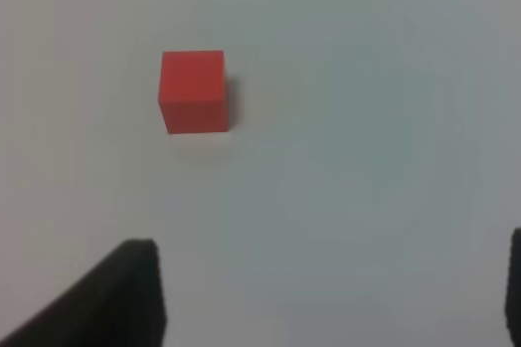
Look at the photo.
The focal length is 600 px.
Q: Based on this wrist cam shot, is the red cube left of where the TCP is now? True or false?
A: True.
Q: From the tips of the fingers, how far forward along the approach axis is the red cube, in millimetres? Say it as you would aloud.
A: Two hundred fifty-eight millimetres.
